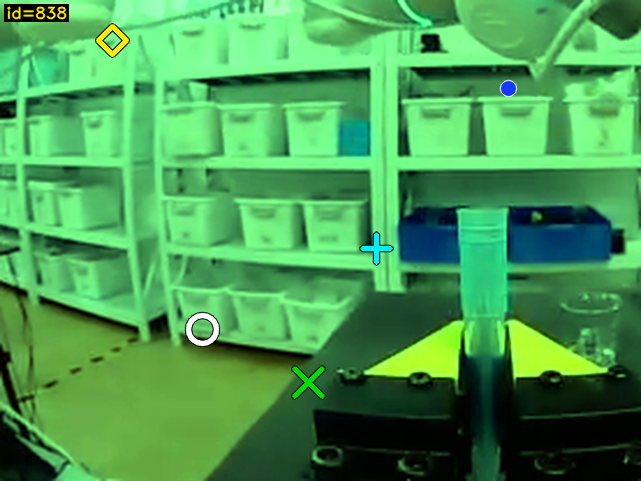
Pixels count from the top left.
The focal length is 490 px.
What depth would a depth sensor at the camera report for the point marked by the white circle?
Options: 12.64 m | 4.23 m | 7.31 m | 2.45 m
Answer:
2.45 m
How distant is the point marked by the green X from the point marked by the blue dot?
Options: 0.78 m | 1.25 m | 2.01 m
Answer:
2.01 m
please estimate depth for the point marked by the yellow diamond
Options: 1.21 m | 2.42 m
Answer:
2.42 m
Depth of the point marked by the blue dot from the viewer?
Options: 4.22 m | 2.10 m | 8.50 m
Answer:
2.10 m
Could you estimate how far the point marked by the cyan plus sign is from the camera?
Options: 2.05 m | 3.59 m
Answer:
2.05 m
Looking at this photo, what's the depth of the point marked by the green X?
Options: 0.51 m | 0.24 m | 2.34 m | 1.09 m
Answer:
0.51 m
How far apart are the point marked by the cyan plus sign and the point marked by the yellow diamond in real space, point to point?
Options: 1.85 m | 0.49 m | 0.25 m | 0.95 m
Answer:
1.85 m
